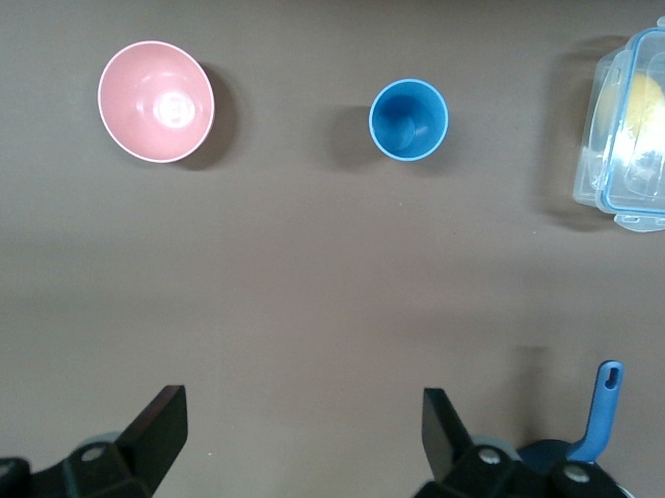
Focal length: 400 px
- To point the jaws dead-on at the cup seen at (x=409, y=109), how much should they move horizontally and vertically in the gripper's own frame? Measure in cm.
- Right 10.6 centimetres, then up 19.4 centimetres.
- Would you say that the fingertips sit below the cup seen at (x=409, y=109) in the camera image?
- Yes.
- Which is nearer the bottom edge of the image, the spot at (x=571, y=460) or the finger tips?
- The spot at (x=571, y=460).
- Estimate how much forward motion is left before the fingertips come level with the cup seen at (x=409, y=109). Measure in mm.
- 353 millimetres.
